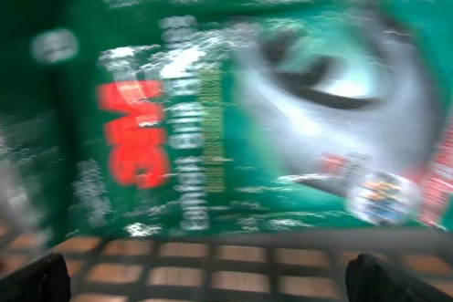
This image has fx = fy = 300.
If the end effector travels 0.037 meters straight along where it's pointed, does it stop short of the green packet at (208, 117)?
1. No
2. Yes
2. Yes
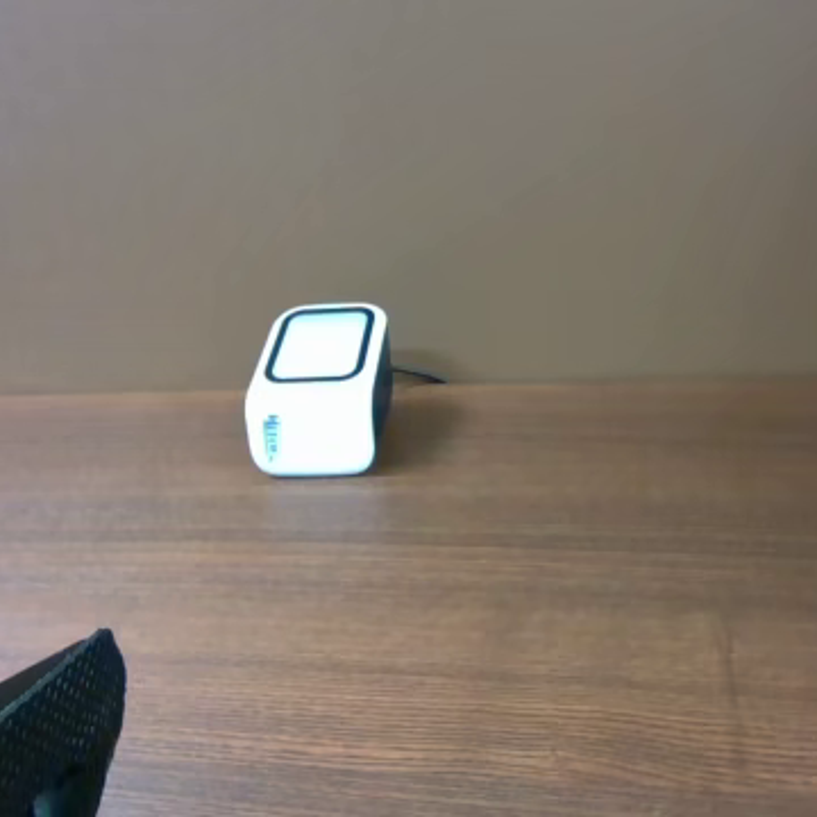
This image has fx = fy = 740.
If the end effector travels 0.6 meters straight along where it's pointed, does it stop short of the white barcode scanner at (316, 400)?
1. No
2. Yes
1. No
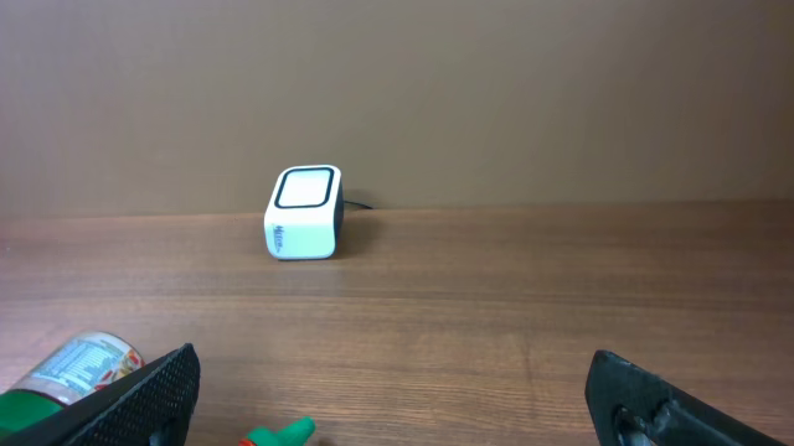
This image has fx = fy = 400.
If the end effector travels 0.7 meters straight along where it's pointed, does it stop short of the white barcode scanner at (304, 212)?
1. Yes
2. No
2. No
